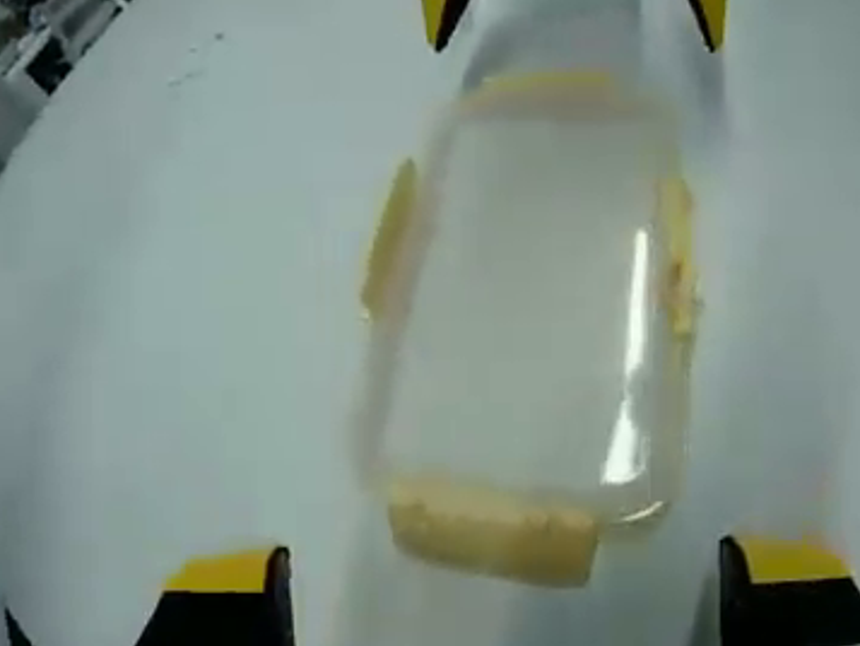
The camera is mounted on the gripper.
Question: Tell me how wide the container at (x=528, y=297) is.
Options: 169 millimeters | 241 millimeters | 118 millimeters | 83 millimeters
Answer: 118 millimeters

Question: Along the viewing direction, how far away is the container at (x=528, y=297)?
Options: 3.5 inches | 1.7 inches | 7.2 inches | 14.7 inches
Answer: 7.2 inches

